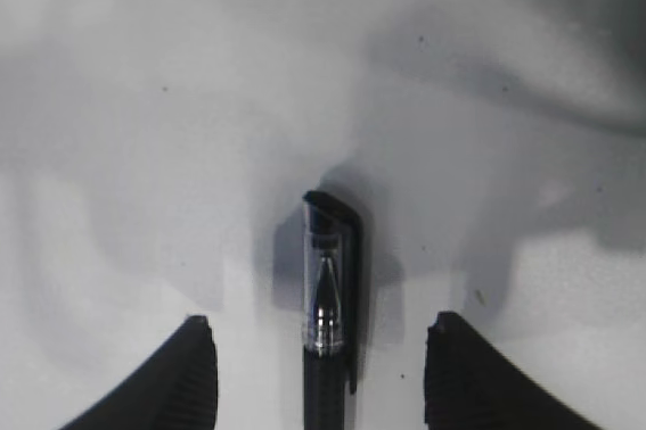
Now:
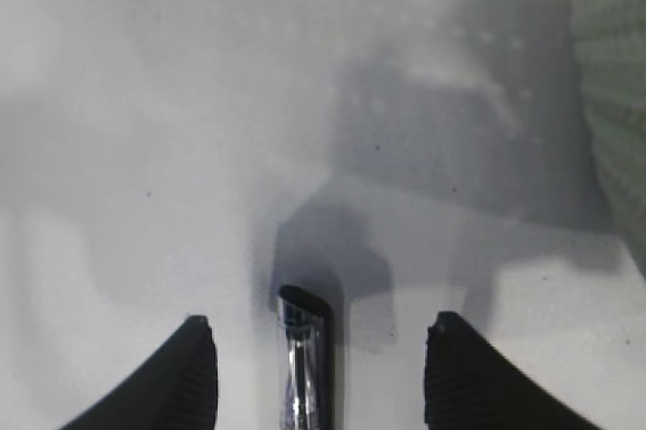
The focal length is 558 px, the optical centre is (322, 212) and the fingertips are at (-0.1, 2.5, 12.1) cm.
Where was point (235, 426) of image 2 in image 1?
[252, 342]
